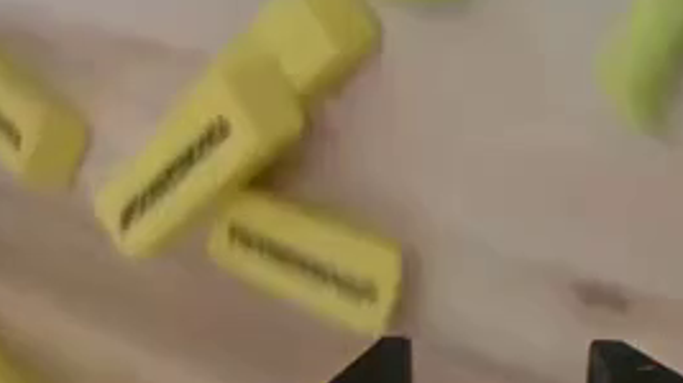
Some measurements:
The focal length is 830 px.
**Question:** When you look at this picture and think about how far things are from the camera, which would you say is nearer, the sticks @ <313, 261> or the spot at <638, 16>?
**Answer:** spot at <638, 16>

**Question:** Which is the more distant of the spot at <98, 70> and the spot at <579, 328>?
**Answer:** spot at <98, 70>

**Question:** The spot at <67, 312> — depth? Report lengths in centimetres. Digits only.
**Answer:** 25.7

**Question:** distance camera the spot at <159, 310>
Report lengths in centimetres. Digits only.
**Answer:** 23.8

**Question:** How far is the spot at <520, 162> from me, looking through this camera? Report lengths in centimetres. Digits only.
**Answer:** 18.0

